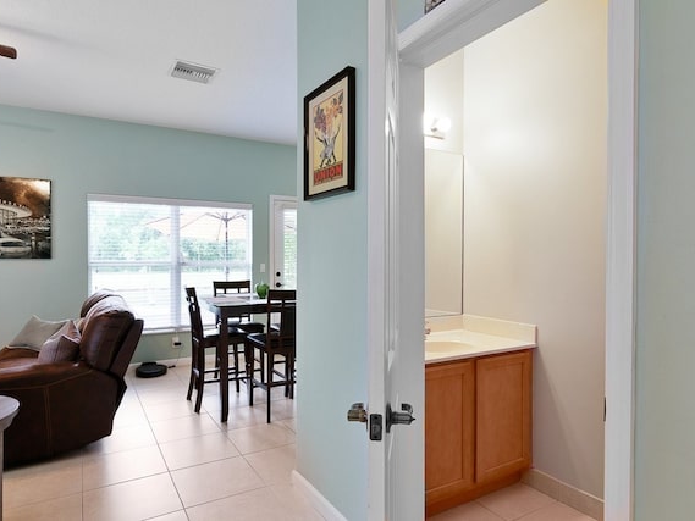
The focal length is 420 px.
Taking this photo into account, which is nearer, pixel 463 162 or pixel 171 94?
pixel 463 162

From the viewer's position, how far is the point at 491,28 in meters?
1.43

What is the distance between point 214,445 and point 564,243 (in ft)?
8.63

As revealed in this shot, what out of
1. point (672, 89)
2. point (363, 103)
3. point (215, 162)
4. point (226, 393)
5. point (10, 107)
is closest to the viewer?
point (672, 89)

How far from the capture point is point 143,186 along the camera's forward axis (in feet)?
15.9

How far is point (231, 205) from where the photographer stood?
539 centimetres

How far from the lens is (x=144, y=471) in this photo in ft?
8.44

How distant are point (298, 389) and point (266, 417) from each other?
1289mm

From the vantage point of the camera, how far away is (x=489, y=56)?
2.71m

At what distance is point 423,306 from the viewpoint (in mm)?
1761

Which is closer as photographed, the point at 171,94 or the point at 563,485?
the point at 563,485

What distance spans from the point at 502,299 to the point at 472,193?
727 mm

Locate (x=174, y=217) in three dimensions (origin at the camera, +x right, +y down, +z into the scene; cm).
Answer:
(-213, -52, 508)

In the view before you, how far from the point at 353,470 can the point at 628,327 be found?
1.39m

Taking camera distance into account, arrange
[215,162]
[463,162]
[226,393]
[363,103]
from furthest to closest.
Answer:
[215,162] → [226,393] → [463,162] → [363,103]

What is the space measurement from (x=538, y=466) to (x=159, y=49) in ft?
12.2

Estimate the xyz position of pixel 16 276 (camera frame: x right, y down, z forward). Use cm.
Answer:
(-339, 16, 419)

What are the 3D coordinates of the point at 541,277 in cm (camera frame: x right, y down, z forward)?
(112, 10, 246)

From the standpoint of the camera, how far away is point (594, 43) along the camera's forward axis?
219cm

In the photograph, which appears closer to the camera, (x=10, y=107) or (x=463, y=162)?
(x=463, y=162)

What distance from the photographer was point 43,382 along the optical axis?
2.58m

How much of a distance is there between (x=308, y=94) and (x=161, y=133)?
338 centimetres

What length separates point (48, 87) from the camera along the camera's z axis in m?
3.67
